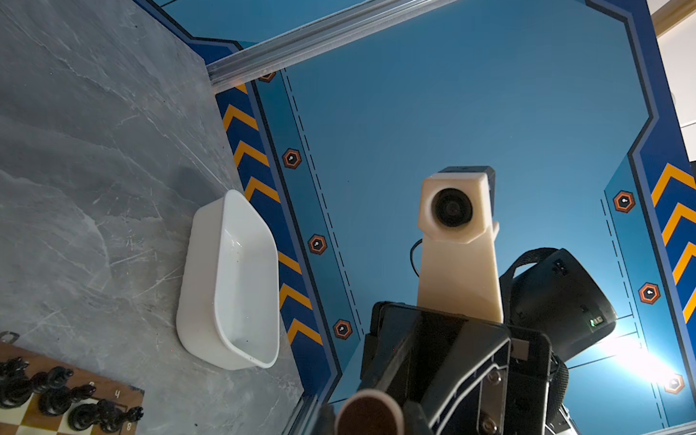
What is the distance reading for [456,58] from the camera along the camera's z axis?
2.364 feet

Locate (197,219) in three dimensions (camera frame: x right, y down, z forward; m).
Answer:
(-0.221, 0.005, 0.502)

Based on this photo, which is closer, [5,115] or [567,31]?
[5,115]

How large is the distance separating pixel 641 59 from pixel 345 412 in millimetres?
920

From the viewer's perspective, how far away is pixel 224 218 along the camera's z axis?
1.552ft

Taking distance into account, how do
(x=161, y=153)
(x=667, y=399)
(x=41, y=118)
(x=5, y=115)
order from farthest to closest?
(x=667, y=399) → (x=161, y=153) → (x=41, y=118) → (x=5, y=115)

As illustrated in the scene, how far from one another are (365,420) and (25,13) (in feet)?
1.594

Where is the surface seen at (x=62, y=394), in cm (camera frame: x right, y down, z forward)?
(-20.8, 12.3, 24.6)

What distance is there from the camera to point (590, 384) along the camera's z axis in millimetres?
672

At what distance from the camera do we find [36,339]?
267mm

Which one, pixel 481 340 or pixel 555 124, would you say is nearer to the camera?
pixel 481 340

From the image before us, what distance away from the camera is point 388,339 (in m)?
0.153

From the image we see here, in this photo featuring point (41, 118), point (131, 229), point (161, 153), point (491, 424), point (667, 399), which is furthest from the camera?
point (667, 399)

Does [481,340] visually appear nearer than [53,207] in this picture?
Yes

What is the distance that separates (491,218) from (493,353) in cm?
6.3

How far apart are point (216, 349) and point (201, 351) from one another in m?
0.022

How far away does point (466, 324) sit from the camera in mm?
157

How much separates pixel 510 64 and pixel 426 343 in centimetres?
72.0

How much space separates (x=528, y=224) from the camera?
69.5cm

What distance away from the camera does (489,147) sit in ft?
2.326

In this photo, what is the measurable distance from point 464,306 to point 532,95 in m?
0.680

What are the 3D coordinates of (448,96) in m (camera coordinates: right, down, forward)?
(0.226, -0.251, 0.723)

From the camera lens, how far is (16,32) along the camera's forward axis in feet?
1.119
